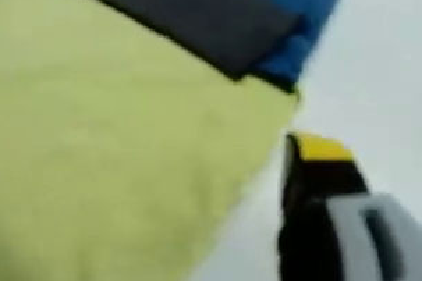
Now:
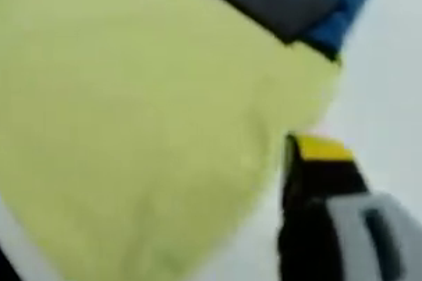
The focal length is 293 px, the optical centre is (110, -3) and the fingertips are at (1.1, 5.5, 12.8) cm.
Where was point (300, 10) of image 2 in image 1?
[250, 39]
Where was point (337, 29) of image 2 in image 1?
[296, 55]
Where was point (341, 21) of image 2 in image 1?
[302, 44]
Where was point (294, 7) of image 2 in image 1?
[242, 38]
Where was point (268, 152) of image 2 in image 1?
[212, 206]
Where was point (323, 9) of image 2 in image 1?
[277, 33]
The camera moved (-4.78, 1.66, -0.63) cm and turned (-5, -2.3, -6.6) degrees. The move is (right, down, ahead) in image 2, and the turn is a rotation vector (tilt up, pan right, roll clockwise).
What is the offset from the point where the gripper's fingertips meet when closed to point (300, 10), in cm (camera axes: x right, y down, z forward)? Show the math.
In image 1: (250, 39)
Lens distortion: too large to triangulate
Estimated depth ≈ 21.4 cm
Right of the camera ≈ 16.3 cm
Down from the camera ≈ 1.1 cm
From the fingertips = (right, down, depth) − fingertips = (16.3, 1.1, 21.4) − (1.1, 5.5, 12.8) = (15.2, -4.4, 8.6) cm
Between the fingers? no
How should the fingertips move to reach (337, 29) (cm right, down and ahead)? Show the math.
In image 1: (296, 55)
Lens distortion: too large to triangulate
Estimated depth ≈ 18.8 cm
Right of the camera ≈ 18.8 cm
Down from the camera ≈ 2.7 cm
From the fingertips = (right, down, depth) − fingertips = (18.8, 2.7, 18.8) − (1.1, 5.5, 12.8) = (17.7, -2.8, 6.0) cm
Between the fingers? no
